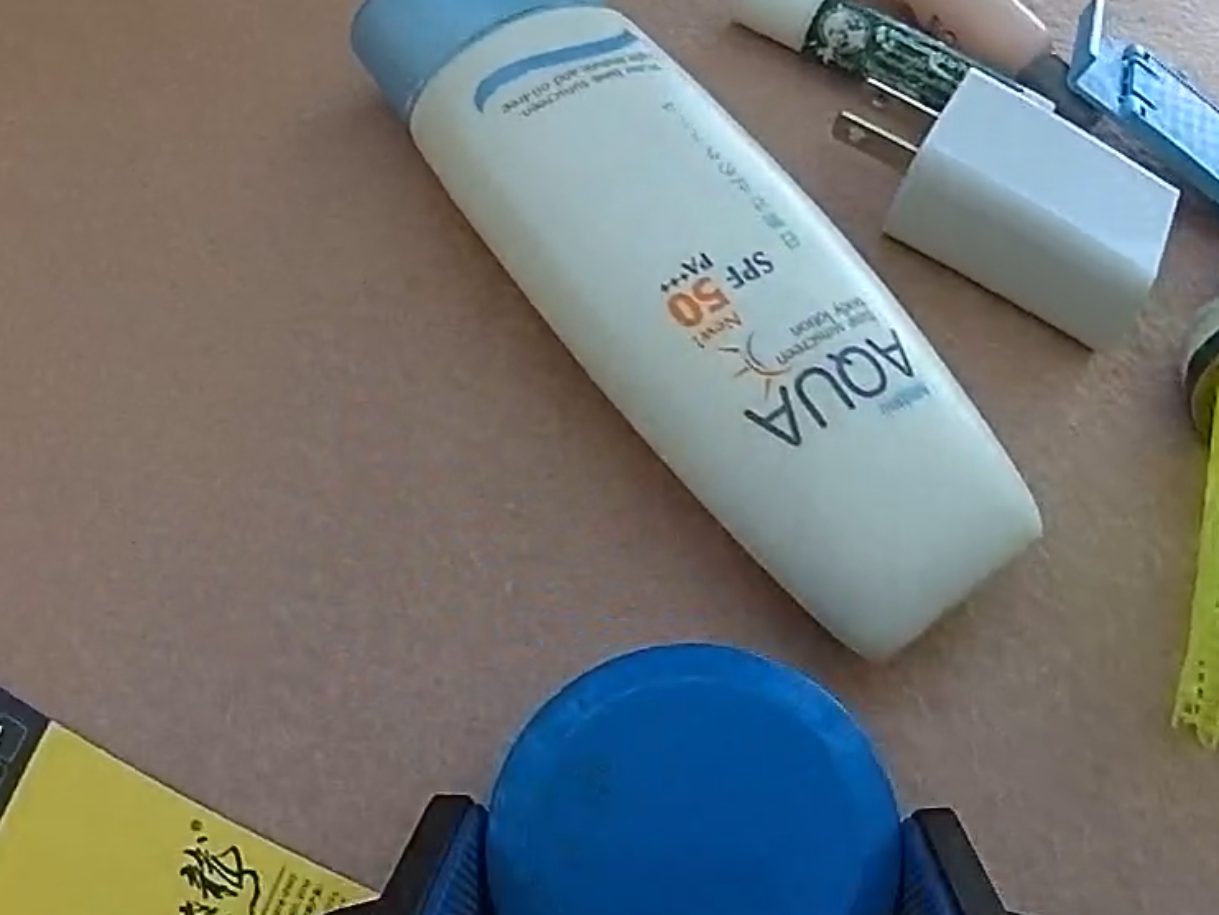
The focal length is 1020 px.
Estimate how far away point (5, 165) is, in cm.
16.0
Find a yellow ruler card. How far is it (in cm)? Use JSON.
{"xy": [33, 894], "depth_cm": 11.1}
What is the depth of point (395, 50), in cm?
15.3
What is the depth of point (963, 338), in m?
0.17
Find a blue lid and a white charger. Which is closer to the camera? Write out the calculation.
Blue lid: at (691, 828), depth ~ 11.1 cm
White charger: at (1012, 196), depth ~ 15.7 cm
Depths: 11.1 < 15.7
Closer: blue lid
